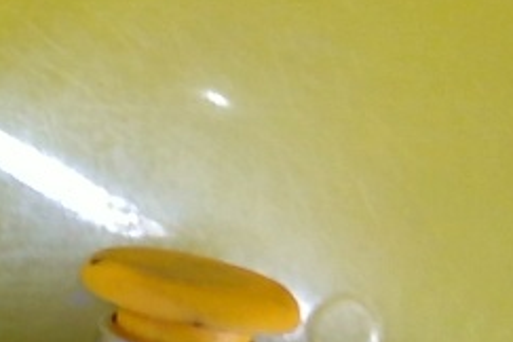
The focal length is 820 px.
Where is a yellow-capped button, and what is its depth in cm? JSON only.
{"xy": [188, 307], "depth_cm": 13.0}
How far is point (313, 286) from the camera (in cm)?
17.8
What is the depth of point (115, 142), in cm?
17.4
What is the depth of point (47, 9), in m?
0.175
